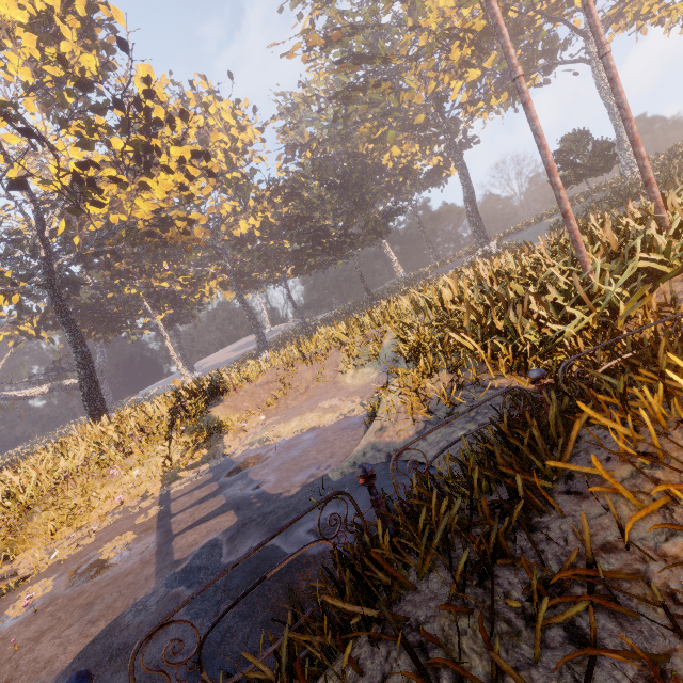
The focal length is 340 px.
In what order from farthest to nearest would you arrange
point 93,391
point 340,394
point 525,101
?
point 93,391
point 340,394
point 525,101

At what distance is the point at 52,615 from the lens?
5.41 meters

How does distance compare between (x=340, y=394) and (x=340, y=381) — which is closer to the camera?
(x=340, y=394)

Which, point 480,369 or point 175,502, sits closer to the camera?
point 480,369

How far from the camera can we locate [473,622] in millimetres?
1652

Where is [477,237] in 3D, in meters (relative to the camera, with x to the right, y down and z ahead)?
(14.85, -11.36, 37.28)

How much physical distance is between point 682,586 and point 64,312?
28.0 m

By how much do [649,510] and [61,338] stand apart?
69411mm

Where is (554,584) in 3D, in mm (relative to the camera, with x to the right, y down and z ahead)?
(991, 1130, 1589)

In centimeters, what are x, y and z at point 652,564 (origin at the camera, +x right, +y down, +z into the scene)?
(132, 95, 145)

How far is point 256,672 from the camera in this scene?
2.13 metres

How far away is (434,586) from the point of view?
1949 millimetres

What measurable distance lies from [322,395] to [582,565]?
11651 millimetres

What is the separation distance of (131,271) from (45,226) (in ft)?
55.8

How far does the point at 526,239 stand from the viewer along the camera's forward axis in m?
33.2

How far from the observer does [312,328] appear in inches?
2029

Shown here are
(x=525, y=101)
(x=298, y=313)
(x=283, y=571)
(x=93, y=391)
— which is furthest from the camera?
(x=298, y=313)

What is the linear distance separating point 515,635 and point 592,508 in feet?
2.54

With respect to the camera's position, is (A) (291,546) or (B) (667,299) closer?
(A) (291,546)

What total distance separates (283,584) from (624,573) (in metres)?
3.69

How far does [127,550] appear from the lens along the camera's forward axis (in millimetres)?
6766

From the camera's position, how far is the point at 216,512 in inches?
270

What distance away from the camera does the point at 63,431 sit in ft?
206
